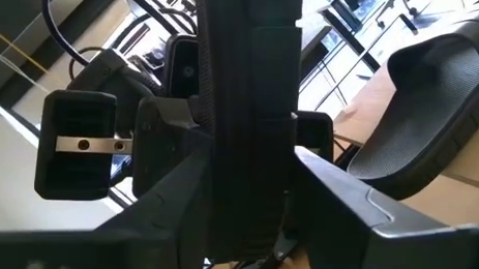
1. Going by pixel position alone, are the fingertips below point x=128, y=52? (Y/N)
Y.
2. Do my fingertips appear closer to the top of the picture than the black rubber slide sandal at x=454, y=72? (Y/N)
N.
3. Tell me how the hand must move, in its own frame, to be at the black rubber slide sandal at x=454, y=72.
19.4 centimetres right / 2.2 centimetres down / 18.7 centimetres forward.
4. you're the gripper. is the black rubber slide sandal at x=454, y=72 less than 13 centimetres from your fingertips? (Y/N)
N.
